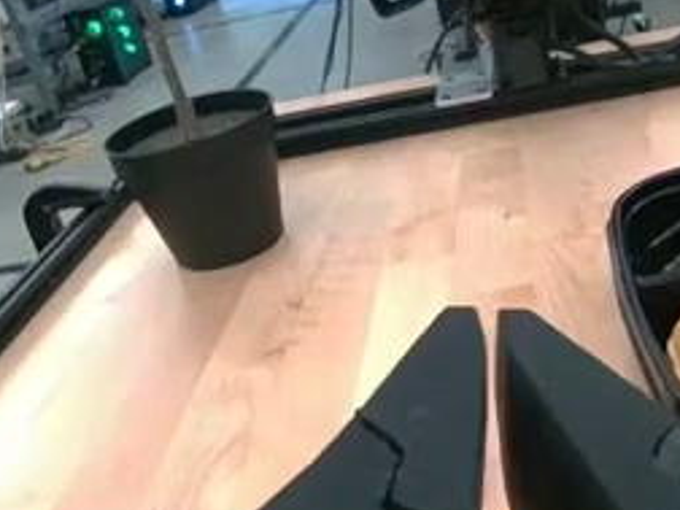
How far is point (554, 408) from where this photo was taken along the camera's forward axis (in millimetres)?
78

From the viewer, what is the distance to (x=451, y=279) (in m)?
0.527

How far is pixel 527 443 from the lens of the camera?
8.7 cm

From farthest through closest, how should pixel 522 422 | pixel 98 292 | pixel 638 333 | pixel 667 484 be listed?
pixel 98 292 → pixel 638 333 → pixel 522 422 → pixel 667 484

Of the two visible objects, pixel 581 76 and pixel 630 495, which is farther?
pixel 581 76

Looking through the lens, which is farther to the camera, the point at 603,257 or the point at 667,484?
the point at 603,257

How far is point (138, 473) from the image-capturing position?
1.439 feet

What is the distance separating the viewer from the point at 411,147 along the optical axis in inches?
29.13

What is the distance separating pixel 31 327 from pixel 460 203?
0.308 metres

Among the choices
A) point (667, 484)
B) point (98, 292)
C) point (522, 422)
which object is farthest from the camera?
point (98, 292)

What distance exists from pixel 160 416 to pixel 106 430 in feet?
0.095

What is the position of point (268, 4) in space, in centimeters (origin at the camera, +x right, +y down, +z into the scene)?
(-41.3, -149.1, 514.7)

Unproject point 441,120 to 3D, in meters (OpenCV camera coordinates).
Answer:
(0.090, -0.119, 0.758)

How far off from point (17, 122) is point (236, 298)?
456.0cm

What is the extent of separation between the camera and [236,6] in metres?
5.267

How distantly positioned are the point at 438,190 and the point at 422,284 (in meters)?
0.136

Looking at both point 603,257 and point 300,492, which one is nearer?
point 300,492

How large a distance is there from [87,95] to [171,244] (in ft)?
16.004

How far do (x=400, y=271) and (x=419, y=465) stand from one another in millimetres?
485

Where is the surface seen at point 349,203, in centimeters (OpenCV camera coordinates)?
(0.9, -4.0, 66.8)

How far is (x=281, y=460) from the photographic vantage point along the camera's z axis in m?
0.418

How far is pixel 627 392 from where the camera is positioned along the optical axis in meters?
0.079

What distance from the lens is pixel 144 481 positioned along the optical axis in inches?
17.04
